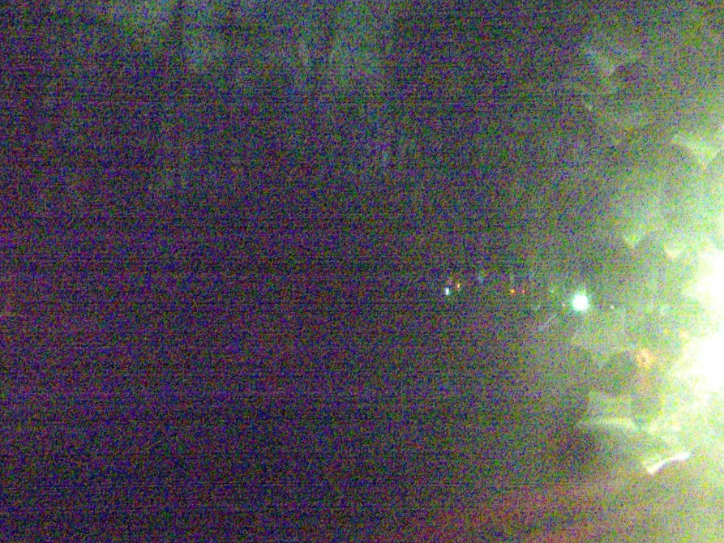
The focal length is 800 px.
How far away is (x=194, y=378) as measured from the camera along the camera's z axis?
679 cm

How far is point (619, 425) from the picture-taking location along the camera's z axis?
11552 mm

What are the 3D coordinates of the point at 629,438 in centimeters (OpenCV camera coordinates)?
(381, 228, 1142)

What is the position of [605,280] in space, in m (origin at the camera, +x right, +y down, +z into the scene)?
(3.46, 0.13, 11.50)

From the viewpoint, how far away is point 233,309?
622 centimetres

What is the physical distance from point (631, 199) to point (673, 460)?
13.0ft

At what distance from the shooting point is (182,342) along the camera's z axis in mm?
6532

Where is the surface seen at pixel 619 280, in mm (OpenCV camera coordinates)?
(4139, 141, 12995)

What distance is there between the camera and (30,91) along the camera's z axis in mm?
4702

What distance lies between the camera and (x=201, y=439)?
28.0 ft

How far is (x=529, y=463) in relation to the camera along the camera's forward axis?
17929 mm

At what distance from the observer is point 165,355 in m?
6.56

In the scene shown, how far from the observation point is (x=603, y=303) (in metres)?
12.0
